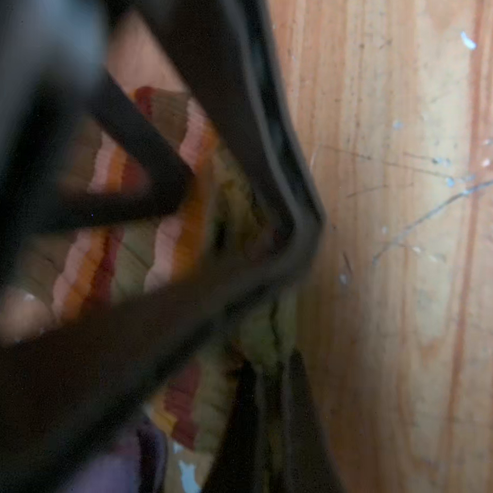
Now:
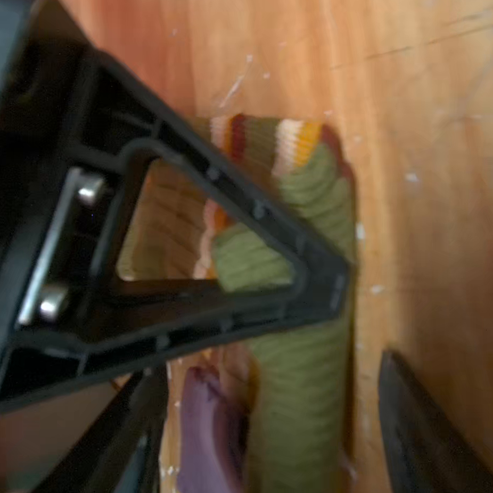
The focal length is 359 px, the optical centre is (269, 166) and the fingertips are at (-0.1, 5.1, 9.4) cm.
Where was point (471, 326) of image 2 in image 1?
[369, 429]
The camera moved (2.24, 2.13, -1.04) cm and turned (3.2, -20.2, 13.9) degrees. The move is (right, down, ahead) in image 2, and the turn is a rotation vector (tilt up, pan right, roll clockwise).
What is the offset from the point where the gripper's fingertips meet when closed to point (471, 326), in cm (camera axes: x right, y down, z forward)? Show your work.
Match in image 1: (369, 429)
Lens distortion: small
With the camera's turn undone = (369, 429) rotated by (-3.2, 20.2, -13.9) degrees = (625, 470)
Shift in x = 625 - 471 = 154 px
Pixels from centre = 625 - 269 = 356 px
Depth = (focal length * move right - pixels from centre * move ahead) / shift = (359 * 2.24 - 356 * (-1.04)) / 154 = (804.16 - (-370.24)) / 154 = 1174.4 / 154 = 7.6 cm
Right of the camera ≈ 4.3 cm
Down from the camera ≈ 3.2 cm
From the fingertips = (right, down, depth) - fingertips = (4.3, 3.2, 7.6) - (-0.1, 5.1, 9.4) = (4.4, -1.9, -1.8) cm
Between the fingers? no
